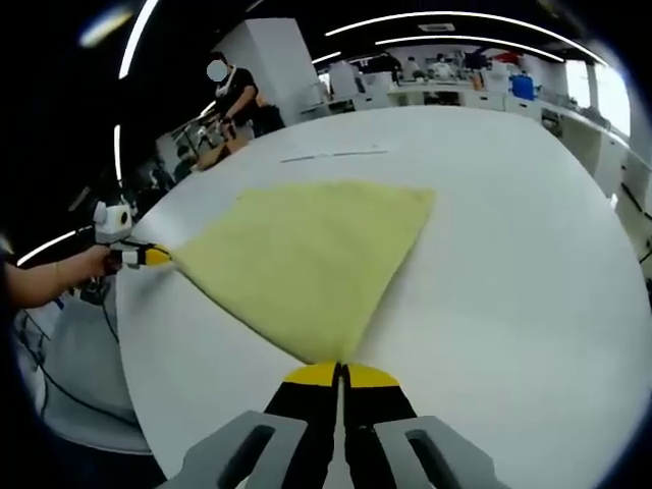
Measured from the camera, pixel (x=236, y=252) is 24.6cm away.
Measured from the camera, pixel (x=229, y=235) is 28.7cm away.
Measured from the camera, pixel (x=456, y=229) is 18.2cm away.
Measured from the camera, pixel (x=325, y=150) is 46.5cm away.
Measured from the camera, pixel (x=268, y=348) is 15.5cm away.
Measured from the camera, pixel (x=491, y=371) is 9.5cm away.
